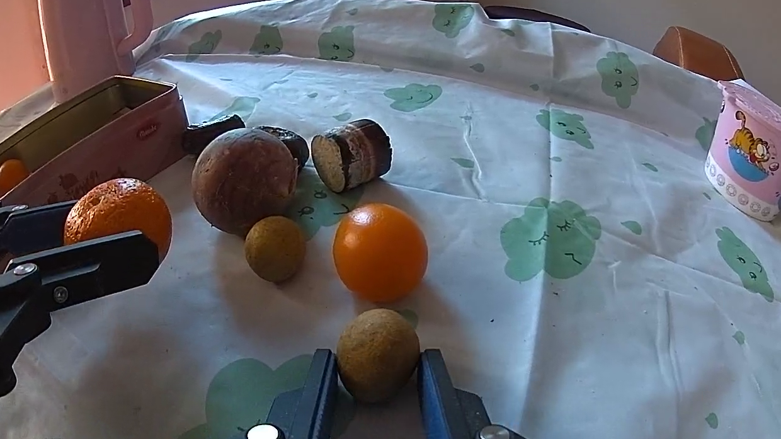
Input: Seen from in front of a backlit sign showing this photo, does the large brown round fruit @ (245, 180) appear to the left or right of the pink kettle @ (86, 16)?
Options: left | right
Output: right
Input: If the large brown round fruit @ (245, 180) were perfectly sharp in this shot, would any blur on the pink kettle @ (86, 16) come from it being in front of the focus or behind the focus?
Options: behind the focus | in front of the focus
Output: behind the focus
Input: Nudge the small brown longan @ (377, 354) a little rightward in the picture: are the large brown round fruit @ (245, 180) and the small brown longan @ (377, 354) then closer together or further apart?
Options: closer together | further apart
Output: further apart
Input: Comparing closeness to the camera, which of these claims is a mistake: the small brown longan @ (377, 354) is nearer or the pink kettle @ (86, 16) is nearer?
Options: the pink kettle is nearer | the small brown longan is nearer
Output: the pink kettle is nearer
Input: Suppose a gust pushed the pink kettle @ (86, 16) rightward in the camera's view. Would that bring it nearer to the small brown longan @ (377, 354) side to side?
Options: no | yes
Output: yes
